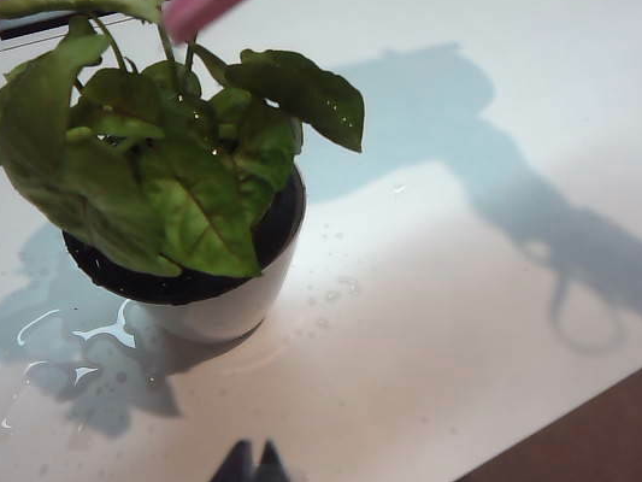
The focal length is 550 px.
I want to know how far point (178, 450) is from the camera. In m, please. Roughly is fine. 0.37
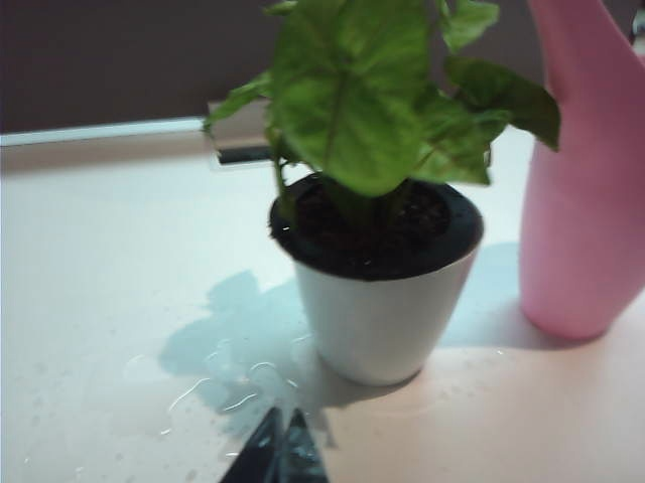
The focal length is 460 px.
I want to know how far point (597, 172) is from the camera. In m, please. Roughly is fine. 0.28
